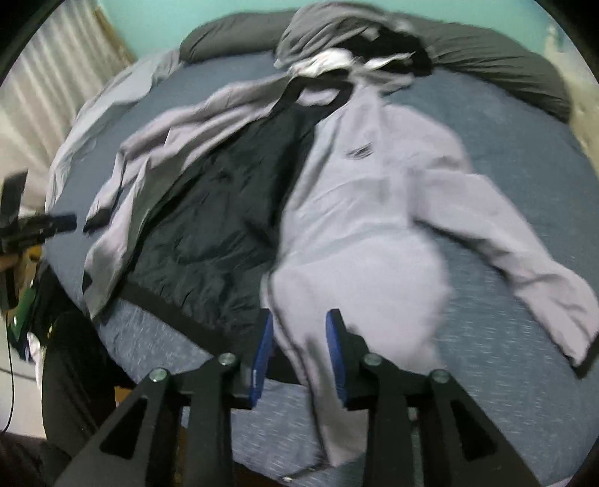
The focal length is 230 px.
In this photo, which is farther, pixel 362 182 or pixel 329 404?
pixel 362 182

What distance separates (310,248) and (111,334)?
1.188ft

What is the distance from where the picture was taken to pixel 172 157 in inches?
14.55

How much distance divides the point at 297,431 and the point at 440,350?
0.190 metres

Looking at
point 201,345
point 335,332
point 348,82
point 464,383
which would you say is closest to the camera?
point 335,332

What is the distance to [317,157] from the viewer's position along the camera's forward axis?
0.326 metres

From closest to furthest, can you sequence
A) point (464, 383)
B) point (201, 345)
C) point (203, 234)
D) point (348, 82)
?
point (464, 383) < point (201, 345) < point (203, 234) < point (348, 82)

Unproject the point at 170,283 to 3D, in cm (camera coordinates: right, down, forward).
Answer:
(-19.0, 4.1, 30.0)

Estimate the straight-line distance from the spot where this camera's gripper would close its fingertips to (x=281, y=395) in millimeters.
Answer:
160

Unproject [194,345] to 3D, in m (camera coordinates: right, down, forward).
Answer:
(-0.136, 0.115, 0.258)

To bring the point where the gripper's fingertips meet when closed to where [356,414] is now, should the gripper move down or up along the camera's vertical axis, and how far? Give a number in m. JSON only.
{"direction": "down", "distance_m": 0.123}

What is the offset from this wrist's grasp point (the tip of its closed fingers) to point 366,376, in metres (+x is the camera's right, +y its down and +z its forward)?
(0.024, 0.009, -0.053)

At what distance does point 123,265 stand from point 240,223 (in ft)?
0.762

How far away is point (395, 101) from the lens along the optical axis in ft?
1.347

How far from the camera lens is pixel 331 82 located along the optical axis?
0.411 m

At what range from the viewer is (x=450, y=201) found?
25.6 cm

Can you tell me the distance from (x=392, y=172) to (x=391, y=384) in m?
0.286

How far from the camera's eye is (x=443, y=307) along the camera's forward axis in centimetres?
22.4

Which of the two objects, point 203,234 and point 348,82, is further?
point 348,82

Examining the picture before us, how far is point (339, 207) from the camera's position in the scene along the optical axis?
0.276 m

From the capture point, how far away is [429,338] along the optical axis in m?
0.208

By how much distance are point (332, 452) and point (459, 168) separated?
0.423m

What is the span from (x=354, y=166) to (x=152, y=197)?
1.179 feet

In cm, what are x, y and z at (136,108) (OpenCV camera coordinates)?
(-73.7, -66.2, 68.0)

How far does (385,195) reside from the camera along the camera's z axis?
0.279 meters

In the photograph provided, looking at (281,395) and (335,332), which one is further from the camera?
(281,395)

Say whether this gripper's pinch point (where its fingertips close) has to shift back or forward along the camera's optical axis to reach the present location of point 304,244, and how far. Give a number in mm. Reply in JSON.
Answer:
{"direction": "forward", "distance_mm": 146}
